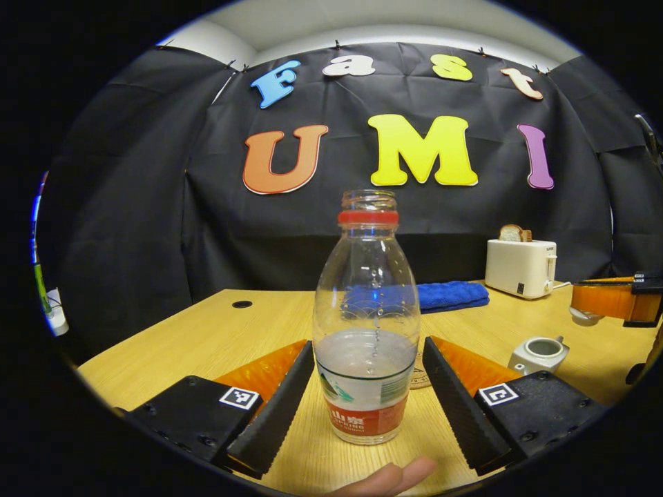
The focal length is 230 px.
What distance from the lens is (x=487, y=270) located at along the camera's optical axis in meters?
0.509

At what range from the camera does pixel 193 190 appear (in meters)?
0.648

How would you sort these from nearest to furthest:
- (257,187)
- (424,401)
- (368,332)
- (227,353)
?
(368,332)
(424,401)
(227,353)
(257,187)

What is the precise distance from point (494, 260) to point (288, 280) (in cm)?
60.8

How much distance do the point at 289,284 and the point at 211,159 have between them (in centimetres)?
58.1

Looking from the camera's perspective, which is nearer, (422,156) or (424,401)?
(424,401)

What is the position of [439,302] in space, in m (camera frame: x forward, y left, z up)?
(0.392, -0.216, -0.127)

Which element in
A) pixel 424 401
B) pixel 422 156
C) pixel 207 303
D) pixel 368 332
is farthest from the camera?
pixel 422 156

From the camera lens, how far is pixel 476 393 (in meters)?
0.058

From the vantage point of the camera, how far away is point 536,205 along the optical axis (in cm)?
47.8

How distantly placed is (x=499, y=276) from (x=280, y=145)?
81.5cm

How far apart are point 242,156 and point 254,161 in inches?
2.59

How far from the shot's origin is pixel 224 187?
25.66 inches

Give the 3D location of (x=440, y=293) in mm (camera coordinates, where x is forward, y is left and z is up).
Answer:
(418, -232, -112)

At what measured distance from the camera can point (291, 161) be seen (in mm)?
642

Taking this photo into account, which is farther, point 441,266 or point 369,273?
point 441,266

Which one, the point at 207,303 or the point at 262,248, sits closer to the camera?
the point at 207,303

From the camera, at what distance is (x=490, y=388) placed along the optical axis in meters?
0.055

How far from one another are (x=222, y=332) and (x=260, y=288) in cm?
34.0

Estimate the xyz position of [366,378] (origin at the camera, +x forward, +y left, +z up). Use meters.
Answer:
(0.094, -0.015, -0.077)

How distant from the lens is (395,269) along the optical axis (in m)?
0.099

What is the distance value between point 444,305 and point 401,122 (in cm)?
63.2

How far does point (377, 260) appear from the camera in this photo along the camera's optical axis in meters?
0.099
